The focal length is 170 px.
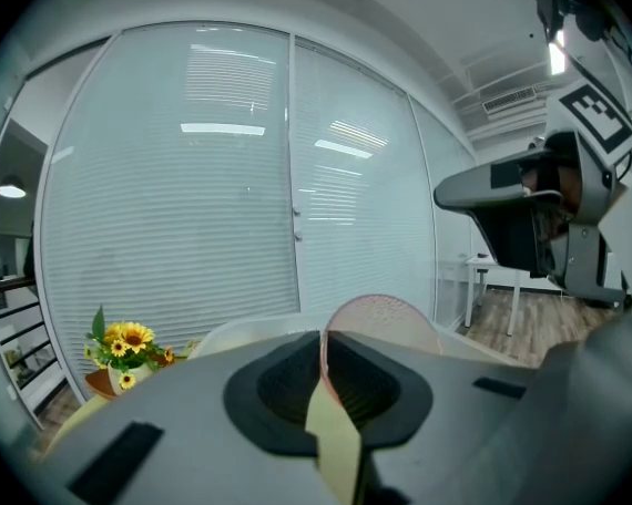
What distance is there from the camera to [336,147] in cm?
66.2

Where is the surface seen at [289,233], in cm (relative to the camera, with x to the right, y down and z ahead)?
(-9.3, -6.9, 58.7)

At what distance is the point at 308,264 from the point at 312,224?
15.1 cm

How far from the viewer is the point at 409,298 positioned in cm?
92.6

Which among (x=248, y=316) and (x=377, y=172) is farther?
(x=377, y=172)

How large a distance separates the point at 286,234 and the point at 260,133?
385mm

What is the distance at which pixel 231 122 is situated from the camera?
0.461 metres

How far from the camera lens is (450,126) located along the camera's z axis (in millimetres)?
1304

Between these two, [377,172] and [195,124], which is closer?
[195,124]

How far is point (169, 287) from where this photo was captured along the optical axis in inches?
15.99

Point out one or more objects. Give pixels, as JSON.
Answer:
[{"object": "cup", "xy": [381, 318]}]

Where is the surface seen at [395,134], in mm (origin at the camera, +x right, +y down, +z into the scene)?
(483, -730, 840)

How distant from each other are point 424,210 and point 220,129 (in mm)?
1175

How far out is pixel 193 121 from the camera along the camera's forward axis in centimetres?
40.0

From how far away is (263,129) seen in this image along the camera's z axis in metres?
0.518

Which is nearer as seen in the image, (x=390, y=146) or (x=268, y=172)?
(x=268, y=172)

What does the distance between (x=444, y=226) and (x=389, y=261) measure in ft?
2.374

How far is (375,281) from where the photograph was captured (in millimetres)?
782
